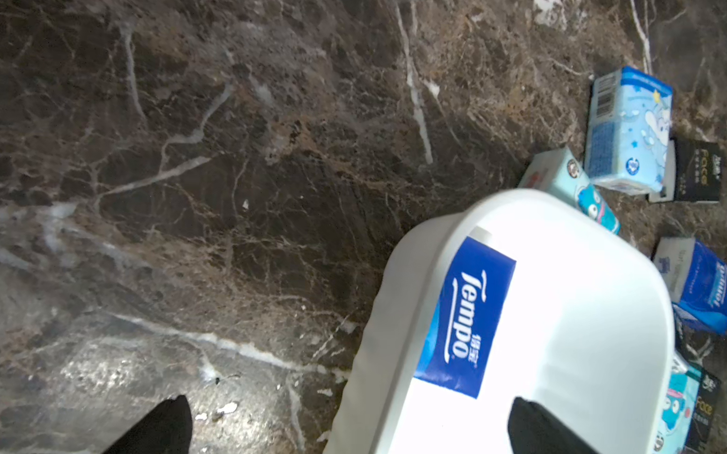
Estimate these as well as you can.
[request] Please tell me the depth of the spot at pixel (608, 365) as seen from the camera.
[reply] Roughly 17.3 centimetres.
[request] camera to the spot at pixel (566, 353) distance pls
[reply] Roughly 19.3 centimetres.
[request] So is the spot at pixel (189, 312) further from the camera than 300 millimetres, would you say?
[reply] No.
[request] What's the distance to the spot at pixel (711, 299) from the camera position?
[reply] Roughly 25.4 centimetres.
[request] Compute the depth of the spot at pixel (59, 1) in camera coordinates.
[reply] Roughly 12.6 centimetres.
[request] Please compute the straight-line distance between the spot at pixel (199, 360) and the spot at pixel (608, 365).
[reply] Roughly 21.3 centimetres.
